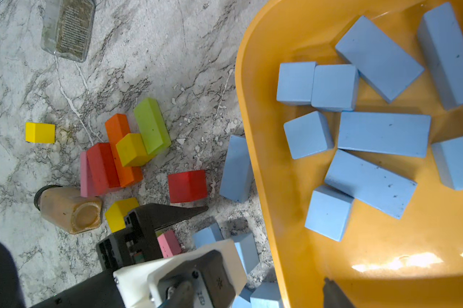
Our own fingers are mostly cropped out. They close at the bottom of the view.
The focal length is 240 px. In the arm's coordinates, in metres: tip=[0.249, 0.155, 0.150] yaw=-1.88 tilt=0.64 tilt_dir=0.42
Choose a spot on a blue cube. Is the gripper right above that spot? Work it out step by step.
Blue cube: at (330, 203)
Where the gripper would land: (320, 230)
Offset right in the picture: about 0.008 m
Offset up in the picture: about 0.020 m
Picture right, in the arm's axes = (cos(yaw), sin(yaw)) = (cos(-1.88), sin(-1.88)) = (-0.304, -0.953)
Picture up, in the arm's axes = (-sin(yaw), cos(yaw)) = (0.953, -0.304)
Move = offset right * picture right + offset up * picture up = 0.008 * (-0.304, -0.953) + 0.020 * (0.953, -0.304) = (0.017, -0.014) m
Goal = tip + move = (0.249, 0.155) + (0.017, -0.014) = (0.266, 0.141) m
Length of the move = sqrt(0.017^2 + (-0.014)^2) = 0.022 m
Lined up (within 0.02 m)? 0.022 >= 0.02, so no
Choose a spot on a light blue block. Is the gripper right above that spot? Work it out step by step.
Light blue block: at (441, 38)
Where the gripper would land: (320, 230)
Offset right in the picture: about 0.077 m
Offset up in the picture: about 0.124 m
Picture right, in the arm's axes = (cos(yaw), sin(yaw)) = (cos(-1.88), sin(-1.88)) = (-0.304, -0.953)
Picture up, in the arm's axes = (-sin(yaw), cos(yaw)) = (0.953, -0.304)
Move = offset right * picture right + offset up * picture up = 0.077 * (-0.304, -0.953) + 0.124 * (0.953, -0.304) = (0.095, -0.111) m
Goal = tip + move = (0.249, 0.155) + (0.095, -0.111) = (0.344, 0.044) m
Length of the move = sqrt(0.095^2 + (-0.111)^2) = 0.146 m
Lined up (within 0.02 m)? 0.146 >= 0.02, so no
